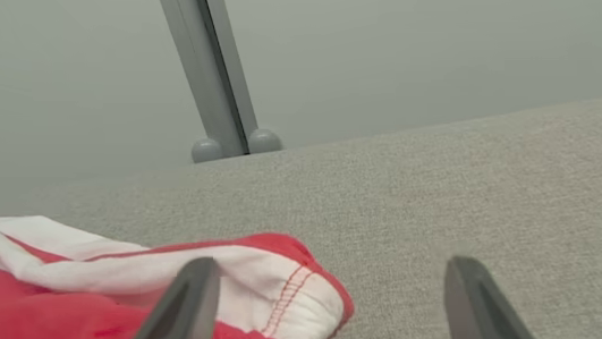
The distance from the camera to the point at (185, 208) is 31 cm.
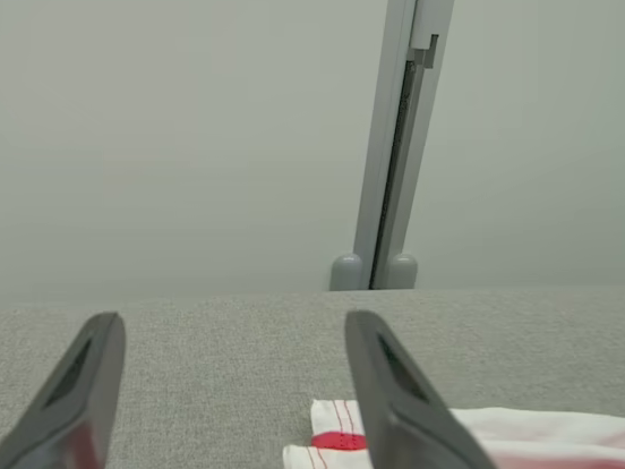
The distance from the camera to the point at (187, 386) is 27 cm.
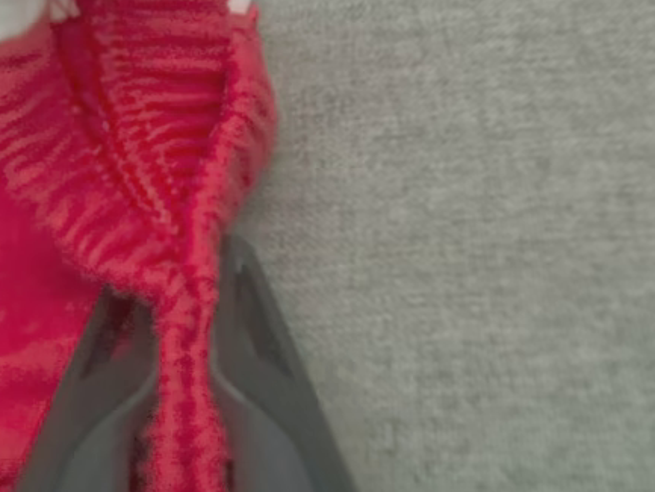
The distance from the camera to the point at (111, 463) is 7 cm.
